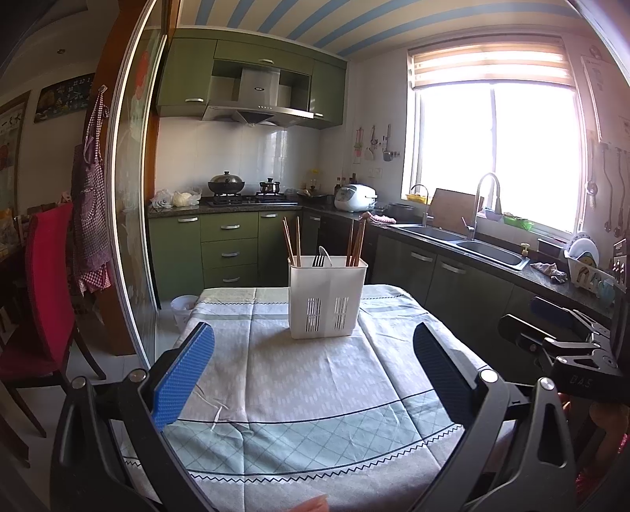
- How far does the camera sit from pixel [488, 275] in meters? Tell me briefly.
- Looks like 0.803 meters.
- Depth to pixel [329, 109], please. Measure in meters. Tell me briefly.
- 2.055 meters, roughly.
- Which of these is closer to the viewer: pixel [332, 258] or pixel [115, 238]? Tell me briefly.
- That's pixel [332, 258].
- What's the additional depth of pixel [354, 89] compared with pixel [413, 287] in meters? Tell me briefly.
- 0.844 meters behind.
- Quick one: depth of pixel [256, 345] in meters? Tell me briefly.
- Roughly 0.439 meters from the viewpoint.
